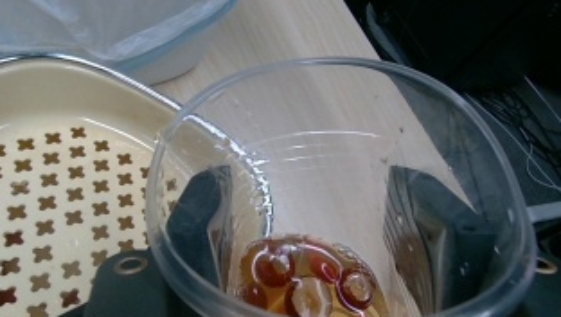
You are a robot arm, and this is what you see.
1. I'm trying to figure out if the spot at pixel <71, 233> or the spot at pixel <133, 40> is closer to the camera. Which?
spot at pixel <71, 233>
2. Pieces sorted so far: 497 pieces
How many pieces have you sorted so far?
497 pieces
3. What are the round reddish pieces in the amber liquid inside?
The clear container.
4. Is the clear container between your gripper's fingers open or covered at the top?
The clear container is open at the top.
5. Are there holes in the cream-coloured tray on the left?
Yes, many holes.
